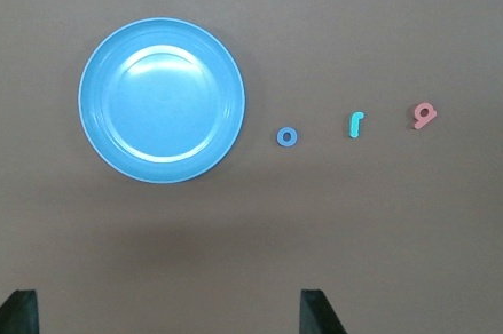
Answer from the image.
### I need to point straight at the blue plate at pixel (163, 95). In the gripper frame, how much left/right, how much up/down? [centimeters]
3.3 centimeters left and 7.3 centimeters up

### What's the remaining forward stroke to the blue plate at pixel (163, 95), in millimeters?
390 millimeters

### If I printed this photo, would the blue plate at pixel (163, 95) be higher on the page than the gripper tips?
yes

